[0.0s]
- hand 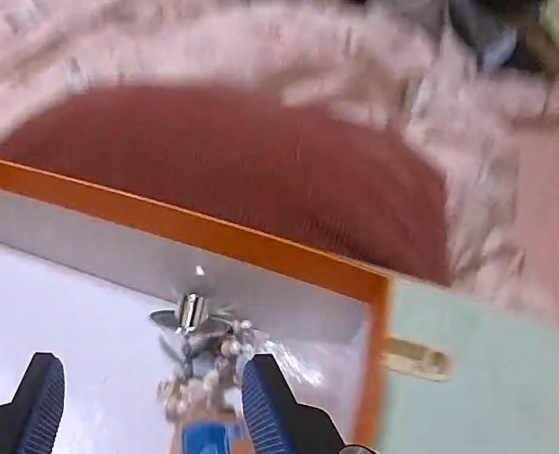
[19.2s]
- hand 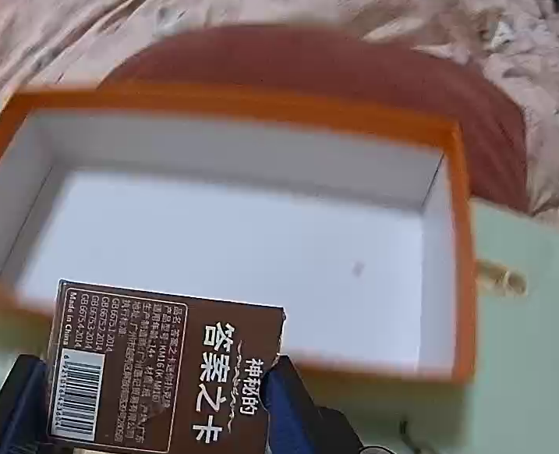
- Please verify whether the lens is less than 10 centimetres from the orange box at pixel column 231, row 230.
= Nope
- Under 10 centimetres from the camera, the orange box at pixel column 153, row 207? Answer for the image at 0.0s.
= Nope
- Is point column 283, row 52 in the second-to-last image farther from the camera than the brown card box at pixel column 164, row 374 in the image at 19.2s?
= Yep
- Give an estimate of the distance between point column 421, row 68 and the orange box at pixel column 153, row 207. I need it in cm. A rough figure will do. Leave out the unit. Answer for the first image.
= 47
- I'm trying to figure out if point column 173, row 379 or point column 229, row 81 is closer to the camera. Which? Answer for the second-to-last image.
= point column 173, row 379
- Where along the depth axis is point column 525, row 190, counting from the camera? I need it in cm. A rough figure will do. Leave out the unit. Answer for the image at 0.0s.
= 65
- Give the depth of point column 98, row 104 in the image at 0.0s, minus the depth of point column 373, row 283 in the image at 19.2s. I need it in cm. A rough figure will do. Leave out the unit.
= 7
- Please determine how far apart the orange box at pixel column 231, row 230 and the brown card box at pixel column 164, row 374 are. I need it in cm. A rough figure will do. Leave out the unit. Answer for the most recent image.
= 16
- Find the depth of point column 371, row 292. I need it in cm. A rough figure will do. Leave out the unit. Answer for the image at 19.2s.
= 25
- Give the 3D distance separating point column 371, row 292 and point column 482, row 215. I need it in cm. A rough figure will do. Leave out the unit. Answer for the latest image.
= 10
